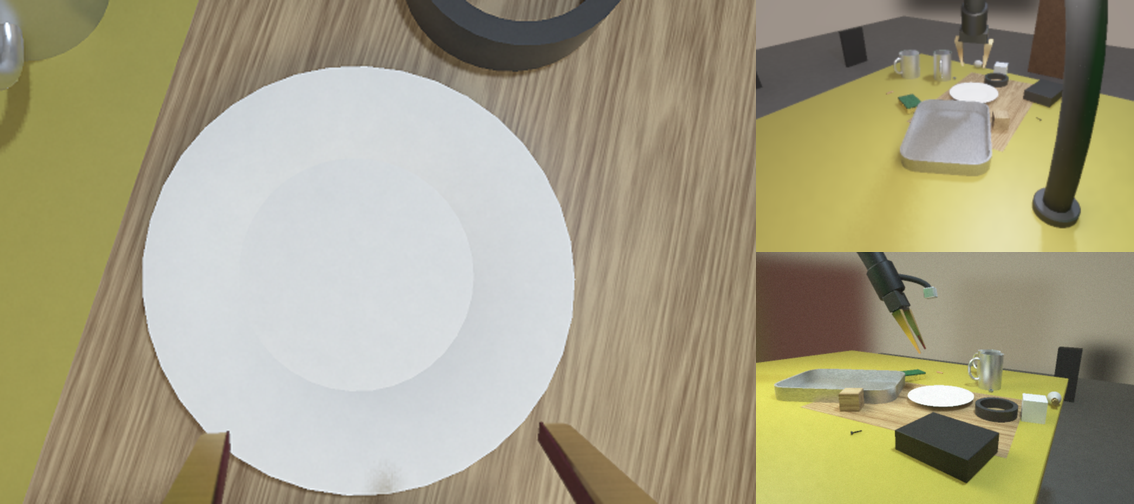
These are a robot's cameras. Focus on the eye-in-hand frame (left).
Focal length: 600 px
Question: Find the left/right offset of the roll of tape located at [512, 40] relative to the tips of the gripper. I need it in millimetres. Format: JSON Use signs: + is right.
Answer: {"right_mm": 72}

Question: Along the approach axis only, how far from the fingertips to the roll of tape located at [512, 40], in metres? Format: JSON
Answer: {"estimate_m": 0.158}

